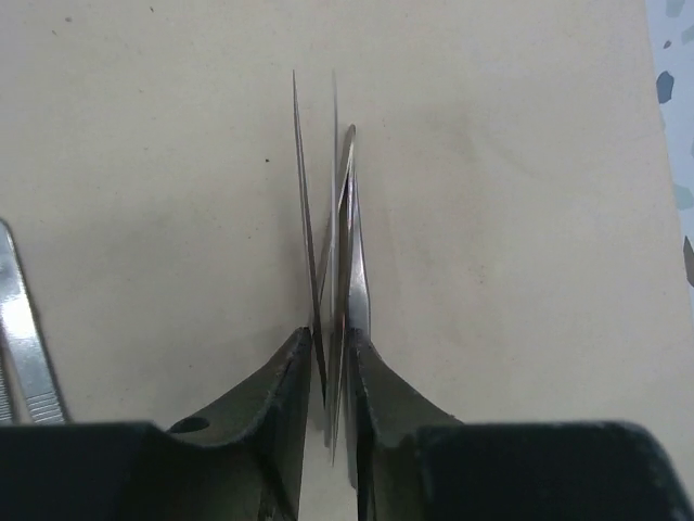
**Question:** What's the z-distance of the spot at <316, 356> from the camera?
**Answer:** 16.3 centimeters from the camera.

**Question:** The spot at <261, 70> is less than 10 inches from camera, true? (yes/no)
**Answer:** yes

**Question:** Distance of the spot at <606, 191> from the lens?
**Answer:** Maybe 19.8 centimeters.

